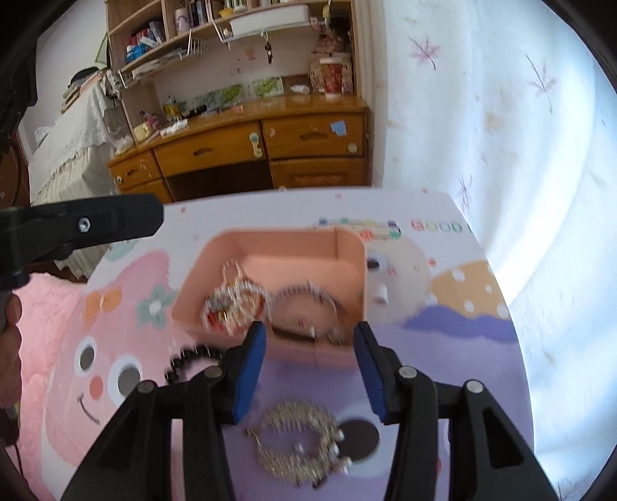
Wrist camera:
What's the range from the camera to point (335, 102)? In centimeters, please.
67.5
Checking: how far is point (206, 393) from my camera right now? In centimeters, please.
6.1
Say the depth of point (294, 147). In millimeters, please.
729
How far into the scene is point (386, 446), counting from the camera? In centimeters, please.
14.1
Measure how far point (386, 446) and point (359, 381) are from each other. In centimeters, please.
6.5
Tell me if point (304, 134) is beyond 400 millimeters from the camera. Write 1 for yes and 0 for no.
1
